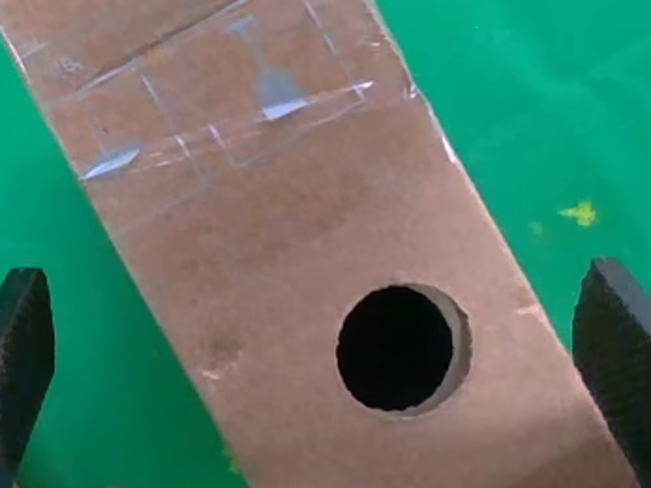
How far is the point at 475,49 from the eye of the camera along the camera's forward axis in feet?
1.218

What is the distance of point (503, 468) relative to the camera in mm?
156

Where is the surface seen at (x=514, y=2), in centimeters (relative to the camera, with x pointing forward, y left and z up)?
(37.2, -8.3, 10.8)

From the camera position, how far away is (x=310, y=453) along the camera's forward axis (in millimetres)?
155

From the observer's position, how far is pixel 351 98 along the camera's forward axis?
0.502 feet

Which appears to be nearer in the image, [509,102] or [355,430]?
[355,430]

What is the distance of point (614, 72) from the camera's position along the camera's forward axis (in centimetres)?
38.0

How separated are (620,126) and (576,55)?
38 mm

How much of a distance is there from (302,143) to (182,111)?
2.3 cm

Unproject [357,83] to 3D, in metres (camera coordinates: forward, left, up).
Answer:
(0.153, -0.006, 0.030)

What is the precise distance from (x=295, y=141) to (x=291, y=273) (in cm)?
2.5

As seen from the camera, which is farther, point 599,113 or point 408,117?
point 599,113

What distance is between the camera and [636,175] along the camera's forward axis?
38.5cm

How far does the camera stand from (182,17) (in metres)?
0.151

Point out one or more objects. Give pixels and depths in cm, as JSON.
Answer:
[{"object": "box", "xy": [250, 145], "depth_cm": 15.2}]

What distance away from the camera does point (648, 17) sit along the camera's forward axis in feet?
1.249
